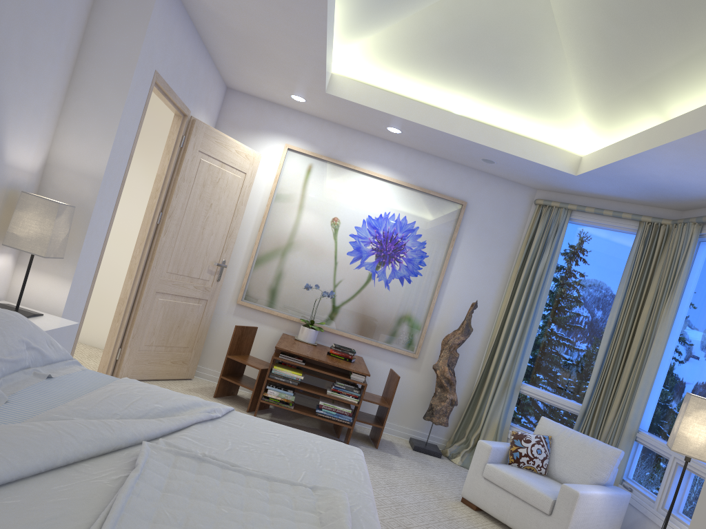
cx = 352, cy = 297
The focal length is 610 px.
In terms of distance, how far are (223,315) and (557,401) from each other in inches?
116

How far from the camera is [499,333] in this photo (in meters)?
5.46

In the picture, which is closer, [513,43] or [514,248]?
[513,43]

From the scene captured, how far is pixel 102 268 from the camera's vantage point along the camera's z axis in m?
5.31

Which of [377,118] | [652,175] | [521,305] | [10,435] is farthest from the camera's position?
[521,305]

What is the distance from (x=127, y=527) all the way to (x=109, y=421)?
66 centimetres

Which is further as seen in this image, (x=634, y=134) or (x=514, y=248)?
(x=514, y=248)

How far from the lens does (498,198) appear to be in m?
5.46

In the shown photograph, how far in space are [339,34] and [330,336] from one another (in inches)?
98.8

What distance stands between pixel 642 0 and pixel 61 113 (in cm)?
308

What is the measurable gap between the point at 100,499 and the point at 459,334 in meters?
4.06

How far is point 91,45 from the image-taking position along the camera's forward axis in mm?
3191

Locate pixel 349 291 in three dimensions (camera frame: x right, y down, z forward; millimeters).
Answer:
(-34, -56, 5422)

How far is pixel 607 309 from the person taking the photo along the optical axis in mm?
4992

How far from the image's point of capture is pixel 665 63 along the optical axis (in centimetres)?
335

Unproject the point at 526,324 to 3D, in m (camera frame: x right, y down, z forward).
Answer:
(1.50, 0.23, 5.28)

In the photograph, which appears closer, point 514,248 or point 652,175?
point 652,175

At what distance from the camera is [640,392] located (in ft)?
14.5

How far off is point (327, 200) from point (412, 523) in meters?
2.90

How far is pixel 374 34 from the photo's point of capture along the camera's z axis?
427cm

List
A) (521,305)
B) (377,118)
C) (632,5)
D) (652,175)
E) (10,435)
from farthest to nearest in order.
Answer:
1. (521,305)
2. (377,118)
3. (652,175)
4. (632,5)
5. (10,435)

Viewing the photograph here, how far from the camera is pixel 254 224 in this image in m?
5.36

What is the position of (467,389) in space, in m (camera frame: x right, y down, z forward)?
(1.04, 0.84, 5.53)
